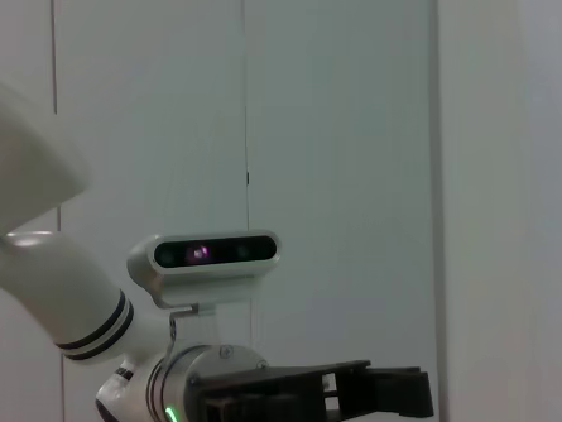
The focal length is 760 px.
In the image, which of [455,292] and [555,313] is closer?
[555,313]

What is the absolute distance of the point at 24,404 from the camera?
132.8cm

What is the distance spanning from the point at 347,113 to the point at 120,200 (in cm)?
40.7

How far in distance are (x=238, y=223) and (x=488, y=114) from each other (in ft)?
1.498

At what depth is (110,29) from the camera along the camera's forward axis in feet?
4.105

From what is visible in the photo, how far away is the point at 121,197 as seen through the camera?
128.6 centimetres

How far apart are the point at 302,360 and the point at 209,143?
0.402m

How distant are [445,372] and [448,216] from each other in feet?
0.890

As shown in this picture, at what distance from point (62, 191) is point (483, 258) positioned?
78.1cm

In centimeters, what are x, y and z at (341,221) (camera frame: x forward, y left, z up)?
(129.6, -10.3, -1.8)

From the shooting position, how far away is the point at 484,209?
43.33 inches

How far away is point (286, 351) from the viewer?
1.310 metres

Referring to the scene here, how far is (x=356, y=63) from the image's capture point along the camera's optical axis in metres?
1.276

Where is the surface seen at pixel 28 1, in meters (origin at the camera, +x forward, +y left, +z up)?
(1.236, 0.399, 0.332)

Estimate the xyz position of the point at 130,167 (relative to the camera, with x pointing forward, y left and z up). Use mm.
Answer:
(1280, 249, 72)

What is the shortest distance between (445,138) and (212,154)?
0.386 metres

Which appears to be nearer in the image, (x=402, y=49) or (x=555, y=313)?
(x=555, y=313)

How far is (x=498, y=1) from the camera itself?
40.18 inches

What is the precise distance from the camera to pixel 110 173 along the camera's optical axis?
1.281 meters

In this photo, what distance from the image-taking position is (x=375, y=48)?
1274 millimetres

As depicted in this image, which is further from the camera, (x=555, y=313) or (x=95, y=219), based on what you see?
(x=95, y=219)
